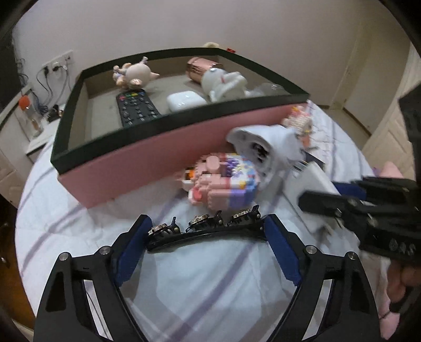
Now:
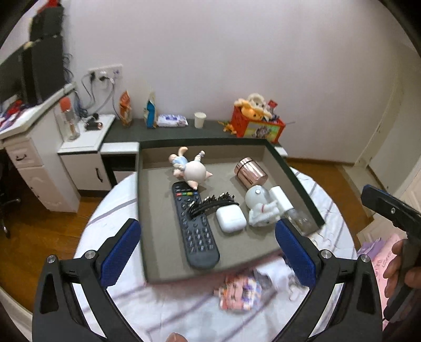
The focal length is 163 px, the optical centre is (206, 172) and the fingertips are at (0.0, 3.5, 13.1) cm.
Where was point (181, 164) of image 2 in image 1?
[121, 69]
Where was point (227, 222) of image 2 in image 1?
[179, 102]
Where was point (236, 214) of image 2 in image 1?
[190, 95]
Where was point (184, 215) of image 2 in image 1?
[126, 109]
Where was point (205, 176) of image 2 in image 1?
[150, 75]
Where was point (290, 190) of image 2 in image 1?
[254, 76]
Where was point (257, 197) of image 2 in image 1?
[214, 74]
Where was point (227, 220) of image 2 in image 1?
[179, 101]
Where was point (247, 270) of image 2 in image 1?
[221, 142]
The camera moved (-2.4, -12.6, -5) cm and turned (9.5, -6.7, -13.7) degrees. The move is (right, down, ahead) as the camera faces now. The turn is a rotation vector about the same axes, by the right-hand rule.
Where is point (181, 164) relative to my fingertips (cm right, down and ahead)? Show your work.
In image 1: (121, 69)
Lens distortion: too large to triangulate
Estimated depth: about 26.0 cm
Right of the camera = (x - centre x) * depth / focal length = (181 - 206) * 26.0 / 163 = -4.0 cm
Down from the camera = (y - centre y) * depth / focal length = (164 - 172) * 26.0 / 163 = -1.3 cm
From the fingertips = (right, down, depth) - fingertips = (-4.0, -1.3, 26.0) - (0.0, 3.5, 13.1) = (-4.0, -4.8, 12.9) cm
If I closed now, would that point be between the fingertips? no
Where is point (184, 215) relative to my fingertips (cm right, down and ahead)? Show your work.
In image 1: (126, 109)
Lens distortion: too large to triangulate
Estimated depth: about 23.2 cm
Right of the camera: about -3.3 cm
Down from the camera: about 6.3 cm
From the fingertips = (right, down, depth) - fingertips = (-3.3, 6.3, 23.2) - (0.0, 3.5, 13.1) = (-3.3, 2.8, 10.1) cm
If I closed now, would that point be between the fingertips? no
